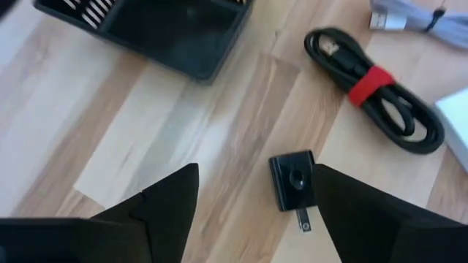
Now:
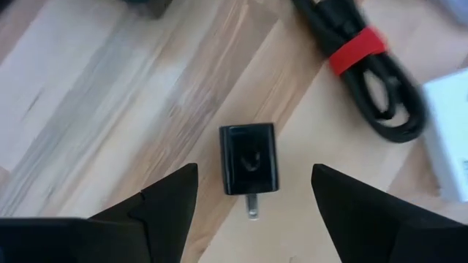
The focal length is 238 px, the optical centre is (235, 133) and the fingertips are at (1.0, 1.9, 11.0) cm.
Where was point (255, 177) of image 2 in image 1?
[302, 193]
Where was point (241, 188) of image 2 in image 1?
[293, 205]
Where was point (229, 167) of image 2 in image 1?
[281, 188]
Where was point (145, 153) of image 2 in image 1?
[210, 187]
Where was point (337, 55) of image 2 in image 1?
[354, 91]
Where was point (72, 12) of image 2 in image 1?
[150, 89]
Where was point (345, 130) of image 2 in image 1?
[374, 150]
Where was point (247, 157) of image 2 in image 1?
[294, 177]
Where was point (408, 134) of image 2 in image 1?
[431, 145]
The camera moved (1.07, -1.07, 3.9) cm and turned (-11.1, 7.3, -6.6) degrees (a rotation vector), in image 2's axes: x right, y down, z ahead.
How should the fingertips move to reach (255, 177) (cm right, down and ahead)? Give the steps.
Match in image 1: (302, 193)
Lens distortion: small
With the camera's turn undone = (302, 193) rotated by (11.1, -7.3, 6.6) degrees = (264, 150)
Disparity in y = 150 − 177 = -27 px
Pixels from centre = 150 − 133 = 17 px
Depth = (focal length × move down − pixels from centre × move ahead) ÷ disparity = (238 × (-1.07) − 17 × 3.9) ÷ (-27) = (-254.66 − 66.3) ÷ (-27) = -320.96 ÷ (-27) = 11.9 cm
Right of the camera = (x − centre x) × depth ÷ focal length = (255 − 235) × 11.9 ÷ 238 = 1.0 cm
Down from the camera = (y − centre y) × depth ÷ focal length = (177 − 133) × 11.9 ÷ 238 = 2.2 cm
From the fingertips = (right, down, depth) − fingertips = (1.0, 2.2, 11.9) − (1.0, 1.9, 11.0) = (0.0, 0.3, 0.9) cm
Is that point where the fingertips would close? maybe
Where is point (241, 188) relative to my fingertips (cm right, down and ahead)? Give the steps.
Match in image 1: (293, 205)
Lens distortion: small
With the camera's turn undone = (293, 205) rotated by (11.1, -7.3, 6.6) degrees = (255, 160)
Disparity in y = 160 − 188 = -28 px
Pixels from centre = 160 − 133 = 27 px
Depth = (focal length × move down − pixels from centre × move ahead) ÷ disparity = (238 × (-1.07) − 27 × 3.9) ÷ (-28) = (-254.66 − 105.3) ÷ (-28) = -359.96 ÷ (-28) = 12.9 cm
Right of the camera = (x − centre x) × depth ÷ focal length = (241 − 235) × 12.9 ÷ 238 = 0.3 cm
Down from the camera = (y − centre y) × depth ÷ focal length = (188 − 133) × 12.9 ÷ 238 = 3.0 cm
From the fingertips = (right, down, depth) − fingertips = (0.3, 3.0, 12.9) − (1.0, 1.9, 11.0) = (-0.7, 1.1, 1.9) cm
Is that point where the fingertips would close? maybe
